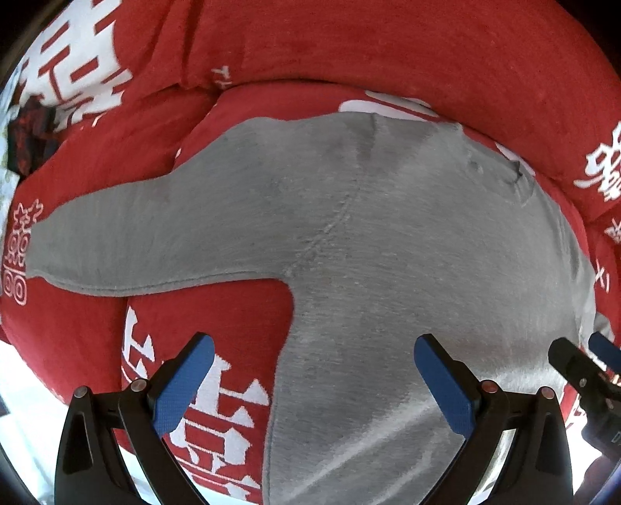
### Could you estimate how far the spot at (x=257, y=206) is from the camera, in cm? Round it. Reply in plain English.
It's 19 centimetres away.

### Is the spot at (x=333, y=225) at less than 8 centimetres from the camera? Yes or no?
no

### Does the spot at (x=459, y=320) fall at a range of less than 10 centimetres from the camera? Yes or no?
no

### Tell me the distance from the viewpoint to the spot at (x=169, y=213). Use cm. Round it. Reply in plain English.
Roughly 19 centimetres.

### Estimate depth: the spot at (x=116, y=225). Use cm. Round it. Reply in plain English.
20 centimetres or so.

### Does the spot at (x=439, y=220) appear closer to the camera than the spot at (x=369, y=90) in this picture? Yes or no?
yes

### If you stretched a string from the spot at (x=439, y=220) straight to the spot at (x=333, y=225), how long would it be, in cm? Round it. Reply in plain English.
It's about 9 centimetres.

